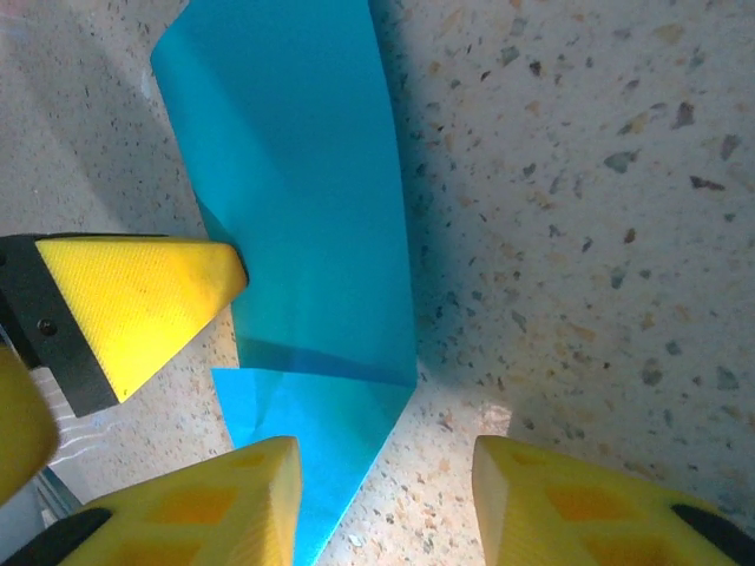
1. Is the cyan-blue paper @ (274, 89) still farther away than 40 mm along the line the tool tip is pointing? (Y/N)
Y
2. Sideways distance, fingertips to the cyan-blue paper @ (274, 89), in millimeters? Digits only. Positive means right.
-28
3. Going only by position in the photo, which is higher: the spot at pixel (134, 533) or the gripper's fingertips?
the gripper's fingertips
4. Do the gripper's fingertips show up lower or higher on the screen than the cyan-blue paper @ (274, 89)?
lower
